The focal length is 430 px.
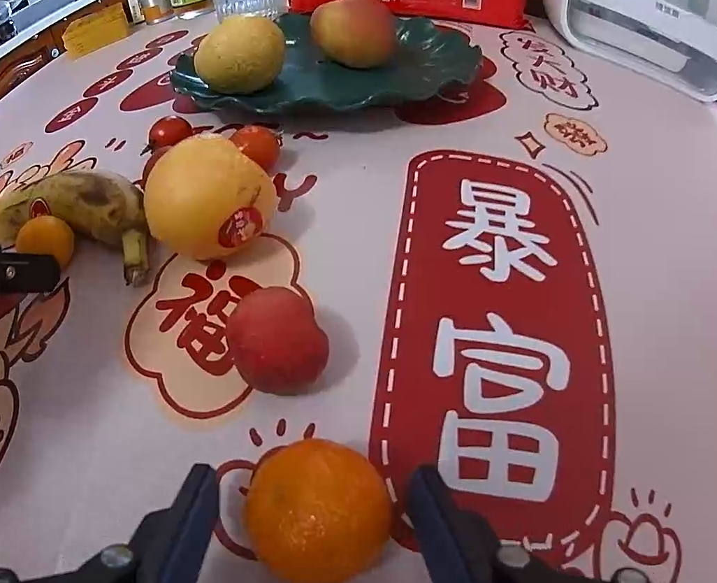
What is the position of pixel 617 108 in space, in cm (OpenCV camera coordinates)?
(23.4, -17.4, 30.9)

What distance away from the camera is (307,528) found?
0.284ft

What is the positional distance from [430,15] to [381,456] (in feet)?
1.63

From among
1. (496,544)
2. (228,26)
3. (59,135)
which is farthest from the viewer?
(59,135)

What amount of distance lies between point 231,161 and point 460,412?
0.12m

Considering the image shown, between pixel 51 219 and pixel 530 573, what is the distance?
23.7 centimetres

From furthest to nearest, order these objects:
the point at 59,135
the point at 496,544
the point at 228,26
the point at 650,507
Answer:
the point at 59,135 → the point at 228,26 → the point at 650,507 → the point at 496,544

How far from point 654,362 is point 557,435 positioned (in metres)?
0.07

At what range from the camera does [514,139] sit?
0.823ft

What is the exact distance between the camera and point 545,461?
0.13m

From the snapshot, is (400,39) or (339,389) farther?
(400,39)

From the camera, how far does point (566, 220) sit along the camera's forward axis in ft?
0.67

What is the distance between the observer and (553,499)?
0.12 m

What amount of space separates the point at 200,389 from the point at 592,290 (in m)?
0.17

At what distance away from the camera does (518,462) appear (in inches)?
5.00

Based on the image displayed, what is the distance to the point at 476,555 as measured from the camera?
0.07m

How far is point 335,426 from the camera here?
0.14m

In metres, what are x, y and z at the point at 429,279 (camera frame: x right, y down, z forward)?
(0.029, -0.005, 0.176)

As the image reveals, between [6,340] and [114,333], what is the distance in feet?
0.23

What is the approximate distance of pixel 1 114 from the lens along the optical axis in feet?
1.28

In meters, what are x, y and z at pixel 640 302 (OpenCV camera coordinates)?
(0.134, -0.001, 0.171)

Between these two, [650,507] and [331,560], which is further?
[650,507]

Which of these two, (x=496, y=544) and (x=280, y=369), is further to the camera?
(x=280, y=369)
